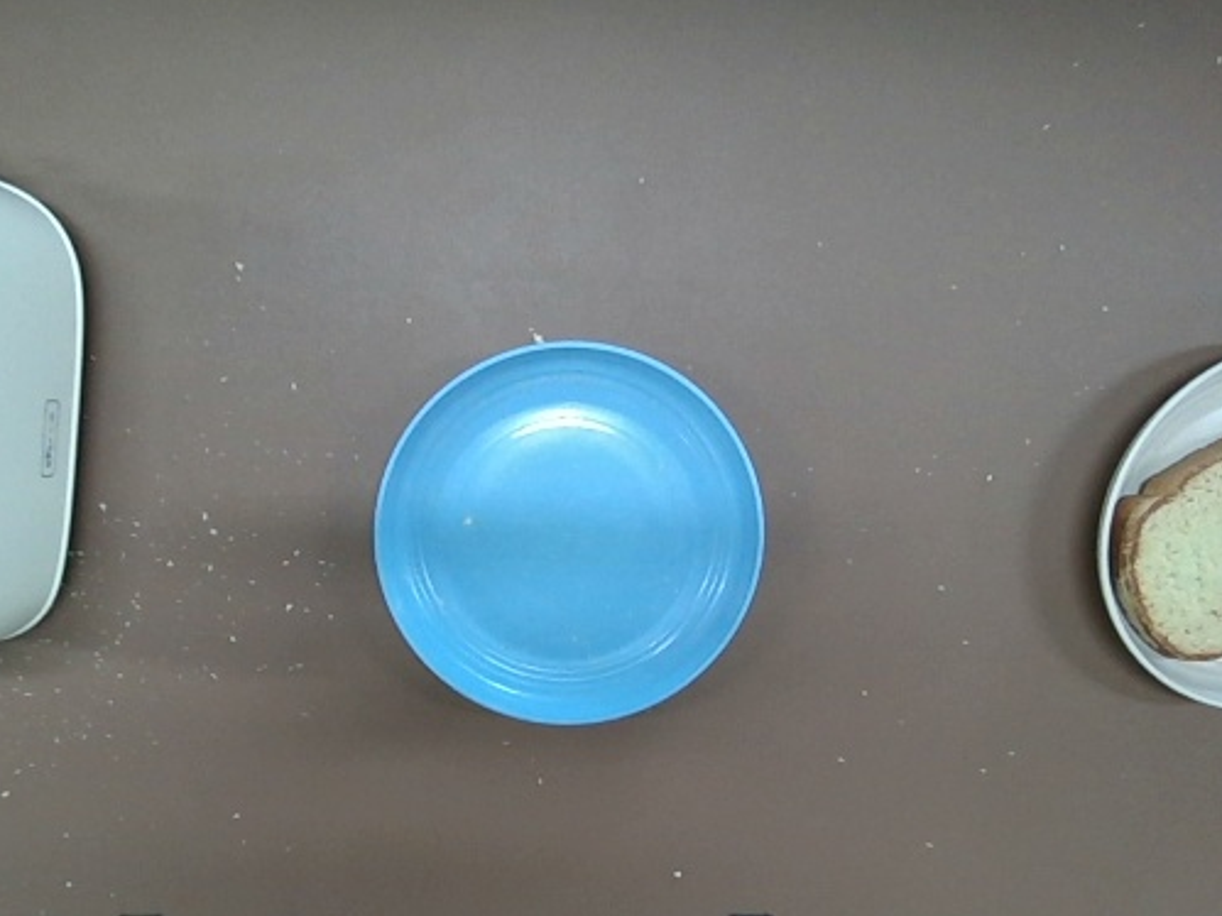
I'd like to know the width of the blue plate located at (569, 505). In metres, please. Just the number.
0.20

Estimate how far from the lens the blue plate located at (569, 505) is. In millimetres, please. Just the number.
497

